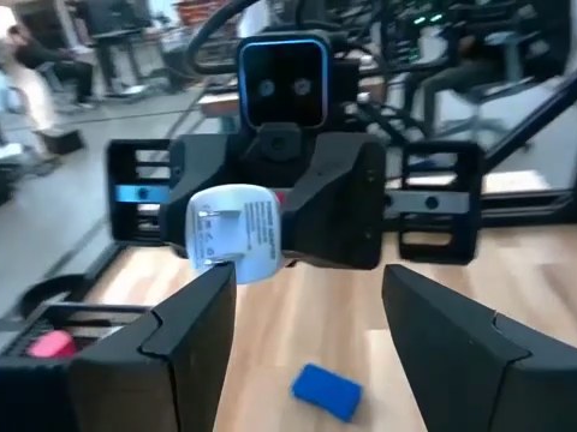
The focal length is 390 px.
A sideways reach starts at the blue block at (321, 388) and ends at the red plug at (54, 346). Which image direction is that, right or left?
Left.

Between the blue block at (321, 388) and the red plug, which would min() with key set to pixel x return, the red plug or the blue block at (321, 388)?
The red plug.

